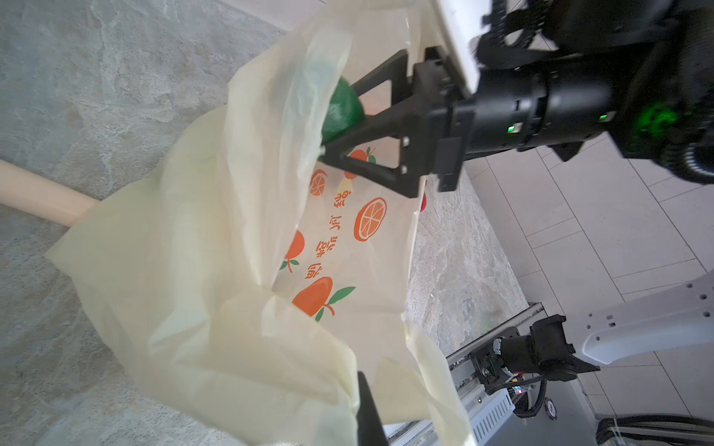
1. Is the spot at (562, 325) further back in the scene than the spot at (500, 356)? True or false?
False
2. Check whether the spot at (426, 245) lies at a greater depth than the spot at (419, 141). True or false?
True
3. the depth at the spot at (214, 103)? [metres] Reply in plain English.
It's 0.367 m away.
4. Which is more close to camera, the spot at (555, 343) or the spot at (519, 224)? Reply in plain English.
Going with the spot at (555, 343).
